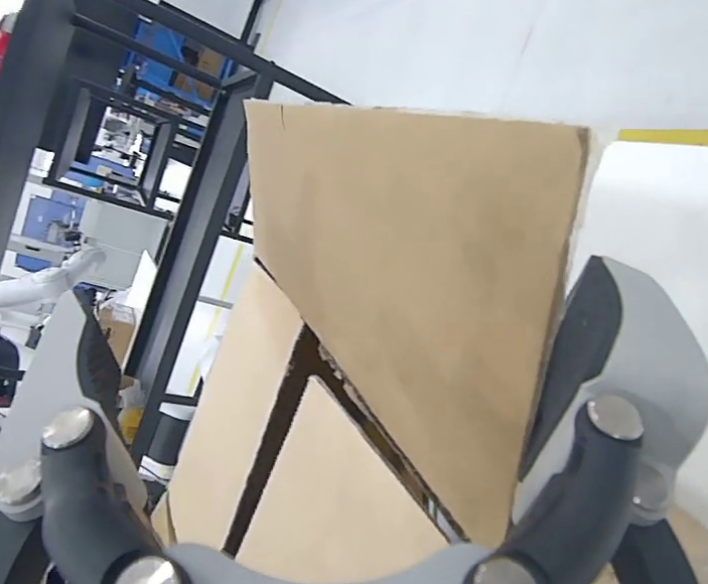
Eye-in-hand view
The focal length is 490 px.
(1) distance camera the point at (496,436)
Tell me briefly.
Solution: Looks like 10.8 cm.
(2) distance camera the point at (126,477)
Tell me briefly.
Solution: Looks like 8.3 cm.
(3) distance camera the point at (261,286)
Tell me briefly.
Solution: Looks like 35.1 cm.
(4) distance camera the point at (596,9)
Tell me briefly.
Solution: Looks like 114.3 cm.
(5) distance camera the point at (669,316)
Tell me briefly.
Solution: Looks like 8.4 cm.
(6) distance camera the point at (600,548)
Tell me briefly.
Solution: Looks like 6.6 cm.
